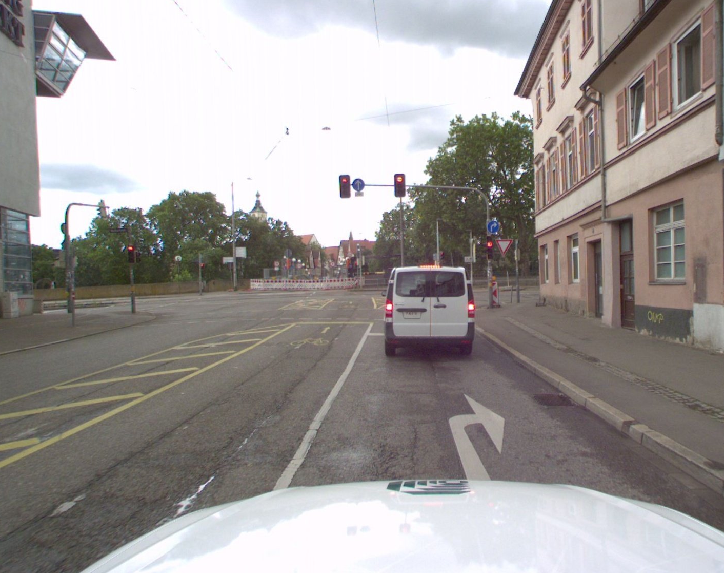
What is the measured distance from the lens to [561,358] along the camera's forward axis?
8969mm

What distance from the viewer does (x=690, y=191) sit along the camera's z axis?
31.6 feet

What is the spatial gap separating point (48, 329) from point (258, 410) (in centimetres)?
1626

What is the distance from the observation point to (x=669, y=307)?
10.6 m

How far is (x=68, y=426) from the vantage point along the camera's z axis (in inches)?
240

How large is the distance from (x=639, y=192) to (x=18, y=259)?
86.4 ft

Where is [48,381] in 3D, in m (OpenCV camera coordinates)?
(-5.25, 1.60, 9.20)

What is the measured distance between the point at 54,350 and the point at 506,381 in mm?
12207

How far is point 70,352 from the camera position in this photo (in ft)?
43.2

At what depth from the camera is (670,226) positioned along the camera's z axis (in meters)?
10.7

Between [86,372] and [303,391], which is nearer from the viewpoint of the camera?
[303,391]

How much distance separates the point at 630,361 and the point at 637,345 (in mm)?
2126

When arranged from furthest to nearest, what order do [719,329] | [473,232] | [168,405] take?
[473,232] > [719,329] > [168,405]

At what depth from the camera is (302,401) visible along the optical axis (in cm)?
666

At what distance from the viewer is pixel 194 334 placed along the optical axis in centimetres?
1538

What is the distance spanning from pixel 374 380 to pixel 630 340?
6807 millimetres

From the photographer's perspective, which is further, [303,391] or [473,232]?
[473,232]

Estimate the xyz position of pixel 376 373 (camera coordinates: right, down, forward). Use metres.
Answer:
(0.32, 1.50, 8.70)

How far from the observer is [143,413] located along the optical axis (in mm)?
6573

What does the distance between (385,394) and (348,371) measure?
1.83 m

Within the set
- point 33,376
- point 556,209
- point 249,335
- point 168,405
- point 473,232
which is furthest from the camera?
point 473,232

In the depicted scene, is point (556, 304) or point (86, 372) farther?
point (556, 304)

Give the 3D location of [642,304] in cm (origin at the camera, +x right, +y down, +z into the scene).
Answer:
(716, 45, 1185)
